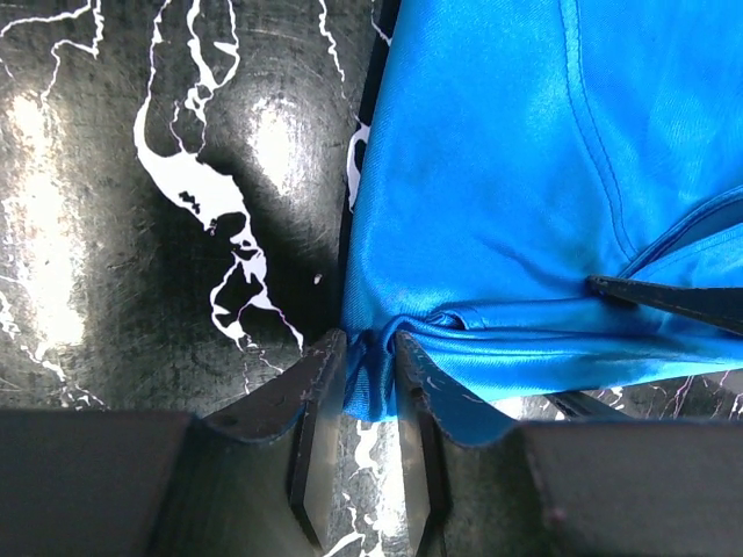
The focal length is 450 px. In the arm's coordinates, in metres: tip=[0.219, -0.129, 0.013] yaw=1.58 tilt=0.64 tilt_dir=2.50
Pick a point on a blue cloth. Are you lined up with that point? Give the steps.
Blue cloth: pixel (555, 142)
Going straight down, the gripper lands at: (367, 341)
Offset right in the image: about 0.072 m
Offset up in the image: about 0.062 m
Image right, in the arm's axes = (cos(yaw), sin(yaw)) = (cos(1.58), sin(1.58)) = (-0.009, 1.000)
Image up, in the arm's axes = (-sin(yaw), cos(yaw)) = (-1.000, -0.009)
Move = offset right * image right + offset up * image up = 0.072 * (-0.009, 1.000) + 0.062 * (-1.000, -0.009) = (-0.063, 0.071) m
Goal = tip + move = (0.219, -0.129) + (-0.063, 0.071) = (0.156, -0.058) m
Distance to move = sqrt((-0.063)^2 + 0.071^2) = 0.095 m
Lined up (within 0.02 m)? 0.095 >= 0.02, so no
